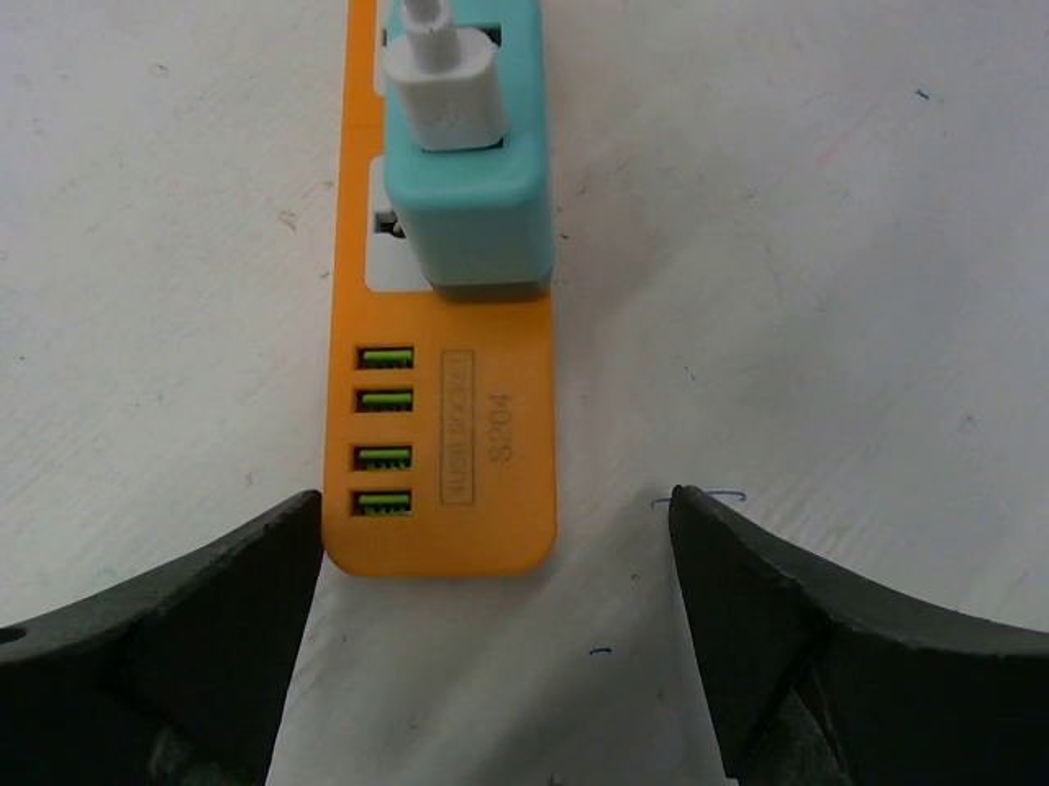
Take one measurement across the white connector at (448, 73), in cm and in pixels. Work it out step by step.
Actual size: about 1.5 cm
Opposite edges: (387, 81), (497, 67)
Apparent size = sqrt((497 - 387)^2 + (81 - 67)^2) = 111 px
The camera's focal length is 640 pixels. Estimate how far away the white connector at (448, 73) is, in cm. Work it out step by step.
Distance from the camera = focal length * actual size / apparent size = 640 * 1.5 / 111 = 8.6 cm
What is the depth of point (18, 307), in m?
0.173
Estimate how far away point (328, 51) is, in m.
0.188
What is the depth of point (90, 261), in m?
0.176
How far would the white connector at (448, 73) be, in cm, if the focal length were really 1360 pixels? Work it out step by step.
Distance from the camera = focal length * actual size / apparent size = 1360 * 1.5 / 111 = 18.4 cm
